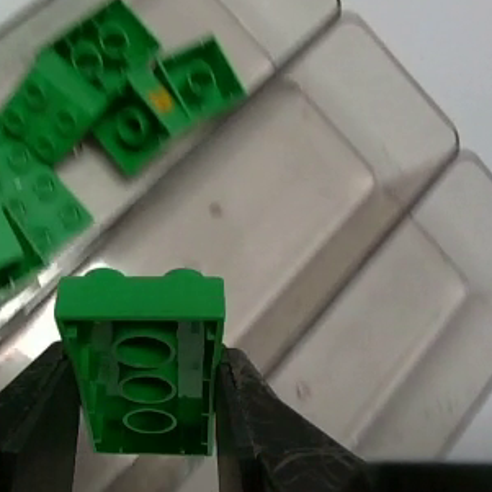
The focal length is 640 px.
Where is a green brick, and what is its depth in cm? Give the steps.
Location: (139, 335)
Opposite edges: (71, 360), (216, 363)
Size in the image = √((216 − 71)² + (363 − 360)²) = 145 px
Actual size ≈ 3.0 cm
Distance from the camera = focal length × actual size / size in the image = 640 × 3.0 / 145 = 13.2 cm
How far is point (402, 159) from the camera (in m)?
0.31
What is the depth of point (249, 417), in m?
0.10
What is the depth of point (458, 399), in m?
0.27
